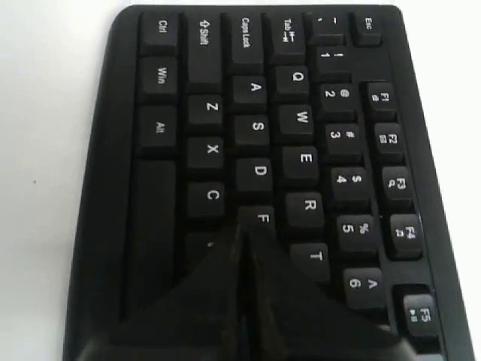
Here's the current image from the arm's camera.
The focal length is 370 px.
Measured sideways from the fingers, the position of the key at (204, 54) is 0.016 m left.
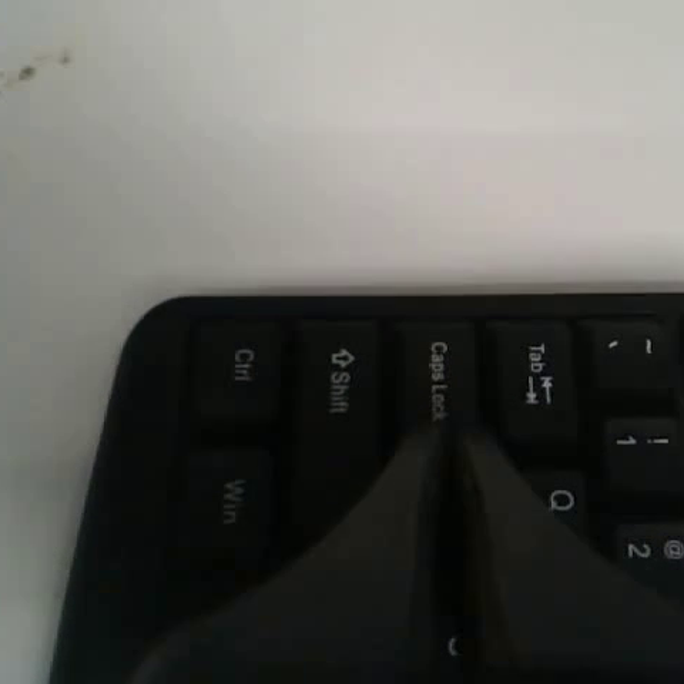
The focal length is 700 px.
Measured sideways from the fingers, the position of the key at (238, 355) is 0.040 m left.
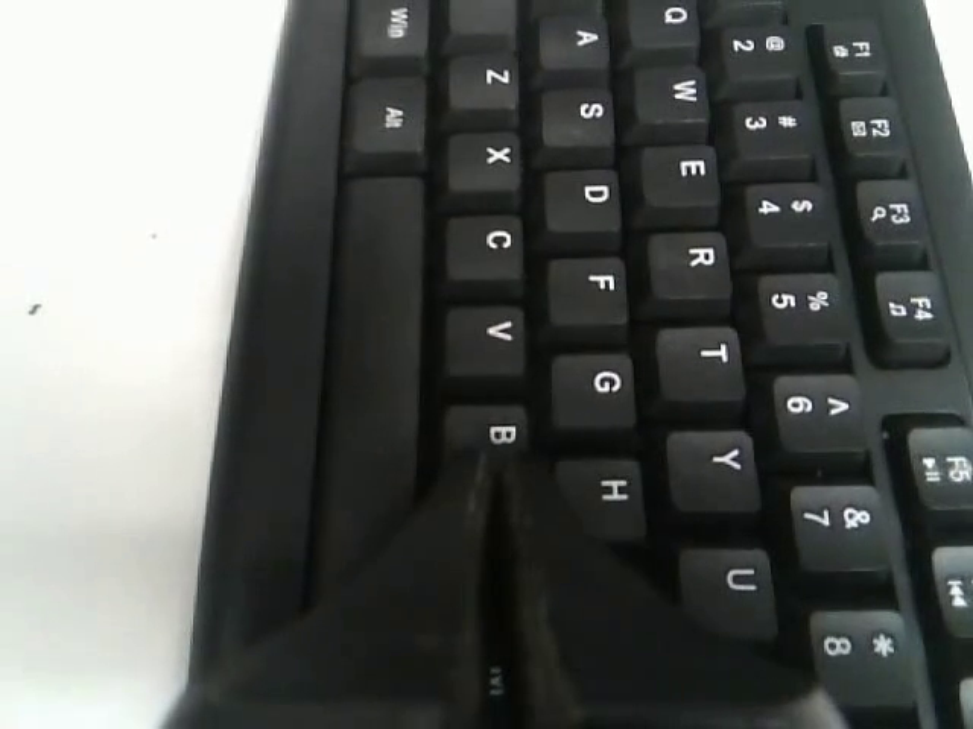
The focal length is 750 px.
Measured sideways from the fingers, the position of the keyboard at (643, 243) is 0.029 m right.
